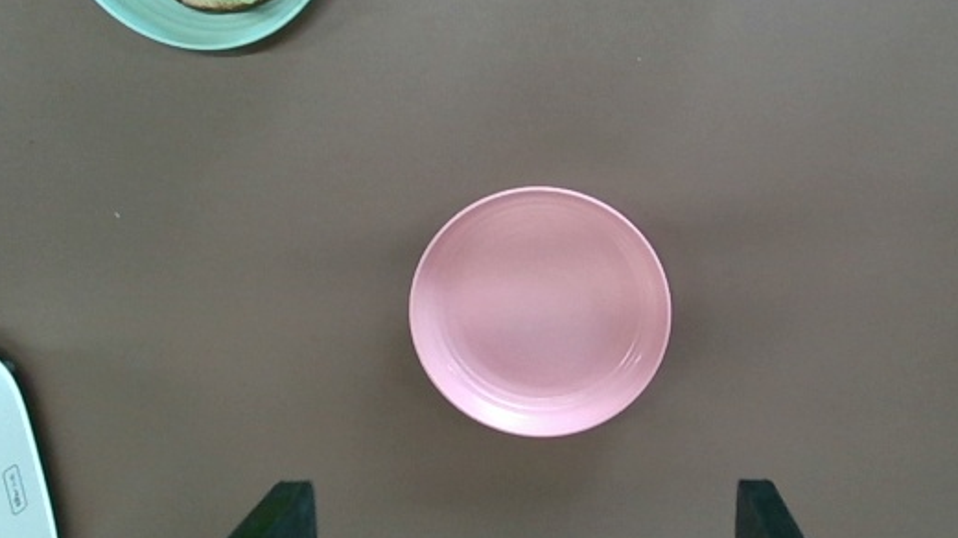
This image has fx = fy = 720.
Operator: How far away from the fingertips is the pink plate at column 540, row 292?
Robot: around 39.5 cm
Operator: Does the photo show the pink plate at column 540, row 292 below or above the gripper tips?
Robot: above
